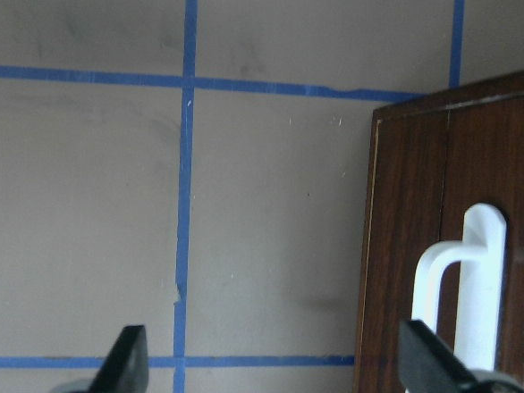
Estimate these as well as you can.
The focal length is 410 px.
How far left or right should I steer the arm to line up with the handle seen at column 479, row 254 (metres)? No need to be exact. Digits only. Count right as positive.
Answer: 0.11
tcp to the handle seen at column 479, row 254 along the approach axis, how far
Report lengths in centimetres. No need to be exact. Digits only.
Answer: 5
